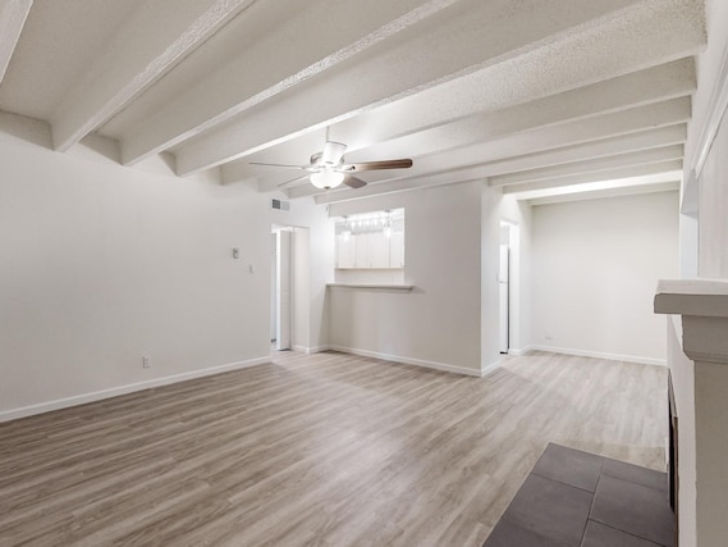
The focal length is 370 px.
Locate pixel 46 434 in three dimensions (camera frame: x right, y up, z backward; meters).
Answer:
(-2.58, -1.31, -2.92)

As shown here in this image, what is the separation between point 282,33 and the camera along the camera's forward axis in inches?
83.8

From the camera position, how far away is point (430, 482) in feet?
7.75

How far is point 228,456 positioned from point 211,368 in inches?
91.0

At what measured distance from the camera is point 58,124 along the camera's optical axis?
10.8 ft

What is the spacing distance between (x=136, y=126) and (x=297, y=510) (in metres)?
3.62

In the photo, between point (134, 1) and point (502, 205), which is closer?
point (134, 1)

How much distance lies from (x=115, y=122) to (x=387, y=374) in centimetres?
410

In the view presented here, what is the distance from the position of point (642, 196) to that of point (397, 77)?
5.04 m

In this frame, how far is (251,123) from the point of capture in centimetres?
318

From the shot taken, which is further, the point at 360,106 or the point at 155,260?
the point at 155,260

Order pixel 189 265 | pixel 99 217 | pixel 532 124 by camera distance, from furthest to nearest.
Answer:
1. pixel 189 265
2. pixel 99 217
3. pixel 532 124

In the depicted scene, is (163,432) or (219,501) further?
(163,432)

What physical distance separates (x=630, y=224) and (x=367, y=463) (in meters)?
5.32

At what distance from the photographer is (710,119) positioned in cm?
145

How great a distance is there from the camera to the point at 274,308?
753 centimetres

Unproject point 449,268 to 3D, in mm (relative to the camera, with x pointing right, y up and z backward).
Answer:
(1143, 68, -5055)

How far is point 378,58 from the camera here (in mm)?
2310

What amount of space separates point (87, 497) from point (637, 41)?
3.89 m

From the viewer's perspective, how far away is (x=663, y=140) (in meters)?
3.27

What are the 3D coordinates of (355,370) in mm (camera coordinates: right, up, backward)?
(-131, -1326, -5069)

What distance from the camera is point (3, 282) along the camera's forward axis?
318 cm

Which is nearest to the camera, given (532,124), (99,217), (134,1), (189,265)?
(134,1)
